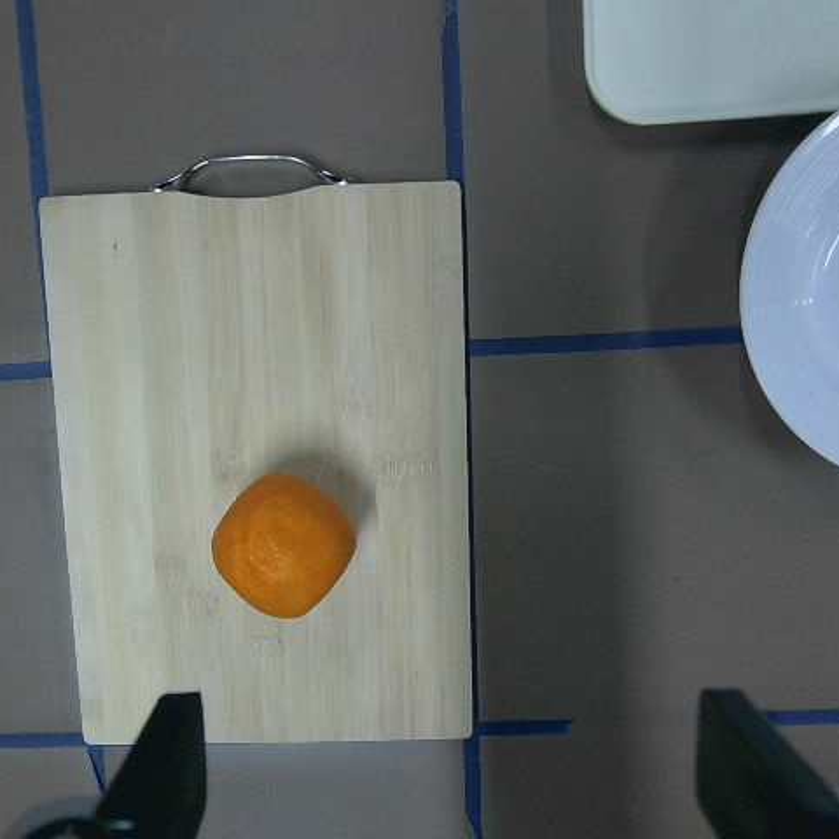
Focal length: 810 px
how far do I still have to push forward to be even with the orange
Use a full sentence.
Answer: Counting only the direction the gripper points, the orange is ahead of the jaw tips by 254 mm.
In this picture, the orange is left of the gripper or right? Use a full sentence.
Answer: To reach the orange, the hand has to go left.
